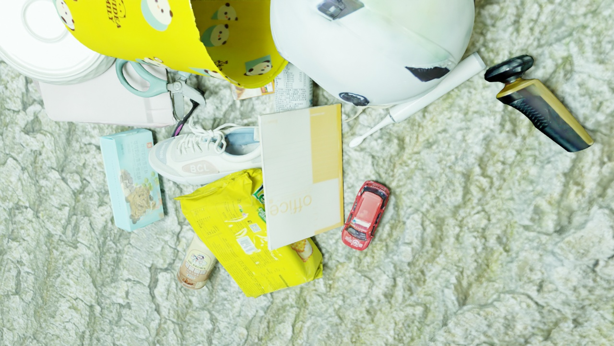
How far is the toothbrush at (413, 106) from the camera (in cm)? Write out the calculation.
Edges: (349, 147), (482, 59)
Physical span across the view ≈ 23.0 cm
Apparent span = √((482 − 349)² + (147 − 59)²) = 159 px
Focal length ≈ 440 px
Depth = focal length × physical span / apparent span = 440 × 23.0 / 159 = 63.6 cm
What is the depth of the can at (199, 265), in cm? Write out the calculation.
Edges: (205, 245), (186, 287)
Physical span across the view ≈ 8.7 cm
Apparent span = √((205 − 186)² + (287 − 245)²) = 46 px
Depth = focal length × physical span / apparent span = 440 × 8.7 / 46 = 83.2 cm
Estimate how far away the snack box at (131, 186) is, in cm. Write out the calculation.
Edges: (124, 131), (142, 227)
Physical span across the view ≈ 17.6 cm
Apparent span = √((142 − 124)² + (227 − 131)²) = 98 px
Depth = focal length × physical span / apparent span = 440 × 17.6 / 98 = 79.0 cm
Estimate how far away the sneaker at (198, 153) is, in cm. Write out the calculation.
Edges: (148, 153), (261, 153)
Physical span across the view ≈ 18.1 cm
Apparent span = 261 − 148 = 113 px
Depth = focal length × physical span / apparent span = 440 × 18.1 / 113 = 70.5 cm
